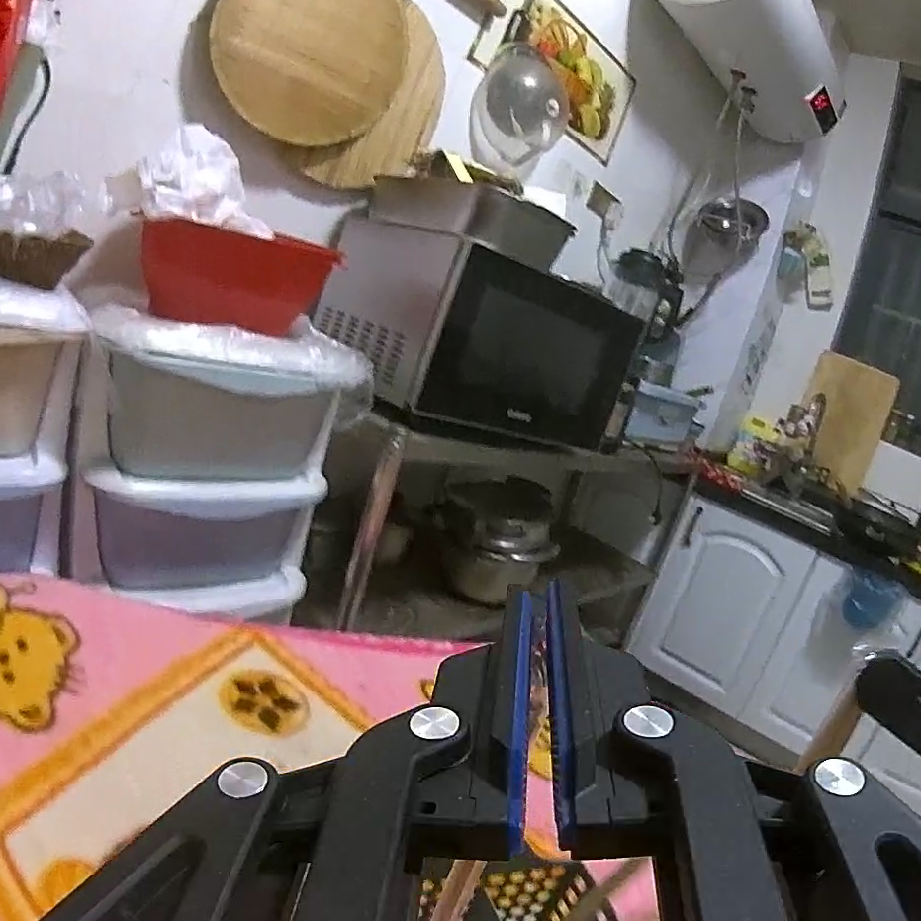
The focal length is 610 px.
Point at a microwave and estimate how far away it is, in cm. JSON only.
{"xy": [471, 337], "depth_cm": 86.3}
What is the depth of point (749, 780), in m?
0.067
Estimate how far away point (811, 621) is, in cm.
156.3
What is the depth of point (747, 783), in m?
0.066
